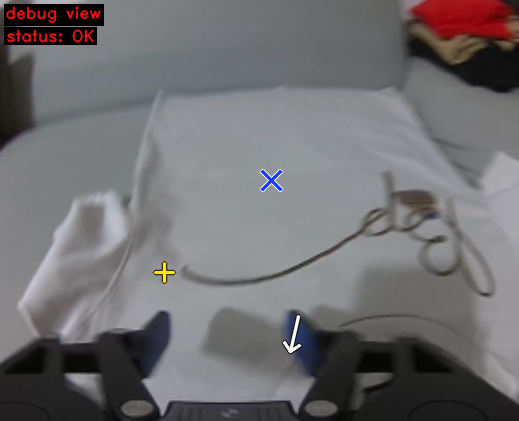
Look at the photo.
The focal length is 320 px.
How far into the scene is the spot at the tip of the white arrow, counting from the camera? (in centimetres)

18.2 centimetres

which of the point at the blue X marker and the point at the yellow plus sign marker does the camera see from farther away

the point at the blue X marker

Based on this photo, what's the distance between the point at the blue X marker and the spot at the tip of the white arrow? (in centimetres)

19.3 centimetres

